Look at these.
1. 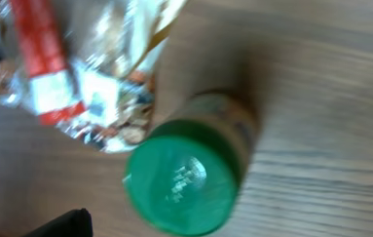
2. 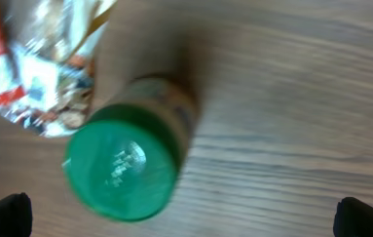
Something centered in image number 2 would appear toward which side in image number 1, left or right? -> right
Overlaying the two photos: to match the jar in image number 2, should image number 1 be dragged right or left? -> left
